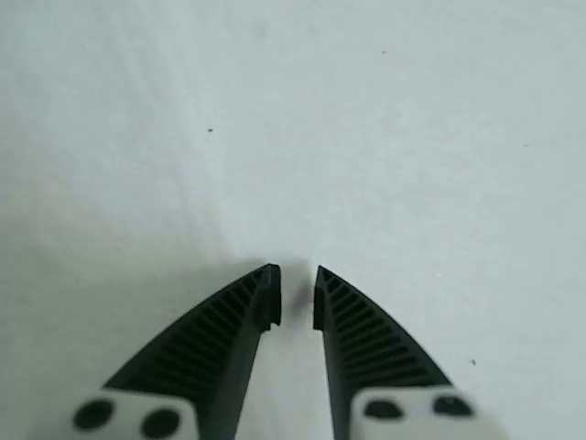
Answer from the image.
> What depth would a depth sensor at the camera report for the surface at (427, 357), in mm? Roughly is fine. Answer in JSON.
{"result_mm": 91}
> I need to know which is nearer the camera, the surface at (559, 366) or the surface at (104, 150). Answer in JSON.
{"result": "surface at (104, 150)"}
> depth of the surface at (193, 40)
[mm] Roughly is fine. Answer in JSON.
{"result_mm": 118}
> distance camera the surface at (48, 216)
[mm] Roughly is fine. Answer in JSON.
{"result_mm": 116}
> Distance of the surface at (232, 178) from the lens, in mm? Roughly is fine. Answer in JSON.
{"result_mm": 123}
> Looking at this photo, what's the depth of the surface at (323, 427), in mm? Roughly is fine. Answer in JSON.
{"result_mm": 134}
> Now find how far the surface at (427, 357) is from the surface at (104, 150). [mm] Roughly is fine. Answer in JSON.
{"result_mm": 100}
